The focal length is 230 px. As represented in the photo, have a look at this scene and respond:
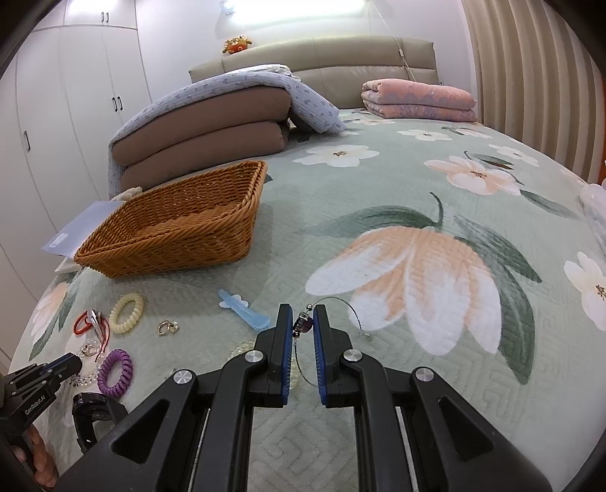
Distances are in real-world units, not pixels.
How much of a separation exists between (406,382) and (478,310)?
0.13m

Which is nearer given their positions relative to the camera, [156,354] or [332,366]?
[332,366]

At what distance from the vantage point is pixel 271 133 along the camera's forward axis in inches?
23.54

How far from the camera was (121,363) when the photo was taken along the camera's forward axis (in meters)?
0.15

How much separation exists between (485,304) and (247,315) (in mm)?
201

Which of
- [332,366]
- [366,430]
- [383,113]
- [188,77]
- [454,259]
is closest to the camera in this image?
[366,430]

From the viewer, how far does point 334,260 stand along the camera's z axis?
22.0 centimetres

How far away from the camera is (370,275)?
0.648ft

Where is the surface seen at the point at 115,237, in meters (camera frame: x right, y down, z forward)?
(-0.311, -0.024, 0.296)

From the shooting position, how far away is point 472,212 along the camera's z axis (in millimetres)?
245

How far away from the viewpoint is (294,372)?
0.461ft

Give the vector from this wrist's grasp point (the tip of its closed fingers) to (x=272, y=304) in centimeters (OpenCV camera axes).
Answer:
(-2.6, 0.7, 6.2)

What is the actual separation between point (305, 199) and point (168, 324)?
0.25 metres

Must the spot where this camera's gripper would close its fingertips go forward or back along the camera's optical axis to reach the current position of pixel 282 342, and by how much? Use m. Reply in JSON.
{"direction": "back", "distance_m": 0.043}

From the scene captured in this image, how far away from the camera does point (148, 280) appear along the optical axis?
24.5 cm

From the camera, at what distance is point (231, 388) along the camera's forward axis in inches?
2.37

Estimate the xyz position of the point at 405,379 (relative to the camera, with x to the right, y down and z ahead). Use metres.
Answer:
(0.037, 0.045, 0.068)

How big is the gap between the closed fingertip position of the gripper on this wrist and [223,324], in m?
0.09

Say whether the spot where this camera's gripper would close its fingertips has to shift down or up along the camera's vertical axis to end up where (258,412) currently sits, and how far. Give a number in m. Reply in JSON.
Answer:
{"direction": "down", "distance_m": 0.065}

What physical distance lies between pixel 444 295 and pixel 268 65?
4.358 feet

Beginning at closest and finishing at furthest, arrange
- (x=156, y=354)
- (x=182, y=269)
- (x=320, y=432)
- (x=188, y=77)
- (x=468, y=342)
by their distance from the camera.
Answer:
(x=320, y=432) < (x=468, y=342) < (x=156, y=354) < (x=182, y=269) < (x=188, y=77)

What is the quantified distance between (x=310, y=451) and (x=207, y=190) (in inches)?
14.18

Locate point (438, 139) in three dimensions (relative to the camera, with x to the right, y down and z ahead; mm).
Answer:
(420, -348, 569)

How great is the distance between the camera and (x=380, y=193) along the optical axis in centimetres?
31.5

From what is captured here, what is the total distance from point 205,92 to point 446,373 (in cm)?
77.5

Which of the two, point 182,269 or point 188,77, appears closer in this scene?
point 182,269

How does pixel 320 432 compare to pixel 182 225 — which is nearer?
pixel 320 432
